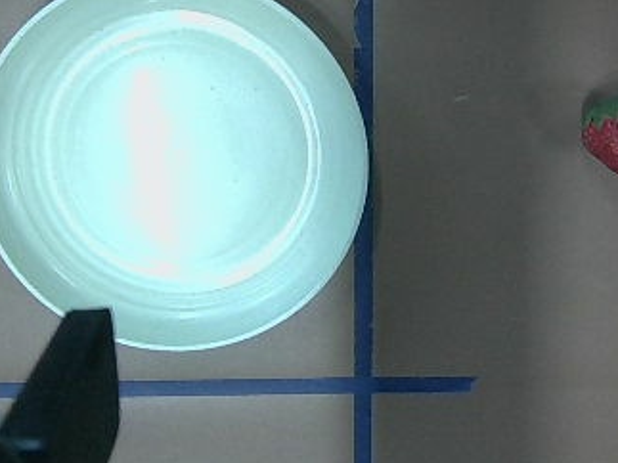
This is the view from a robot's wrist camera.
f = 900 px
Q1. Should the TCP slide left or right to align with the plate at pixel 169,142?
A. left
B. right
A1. A

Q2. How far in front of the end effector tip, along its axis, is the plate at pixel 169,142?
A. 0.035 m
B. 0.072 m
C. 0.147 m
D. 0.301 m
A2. D

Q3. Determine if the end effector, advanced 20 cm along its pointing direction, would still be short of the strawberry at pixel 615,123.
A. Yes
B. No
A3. A

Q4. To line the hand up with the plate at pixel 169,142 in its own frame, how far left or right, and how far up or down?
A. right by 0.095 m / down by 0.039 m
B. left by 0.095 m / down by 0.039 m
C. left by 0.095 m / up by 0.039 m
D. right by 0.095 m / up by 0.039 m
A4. B

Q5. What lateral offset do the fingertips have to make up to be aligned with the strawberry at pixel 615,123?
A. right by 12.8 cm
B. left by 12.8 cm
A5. A

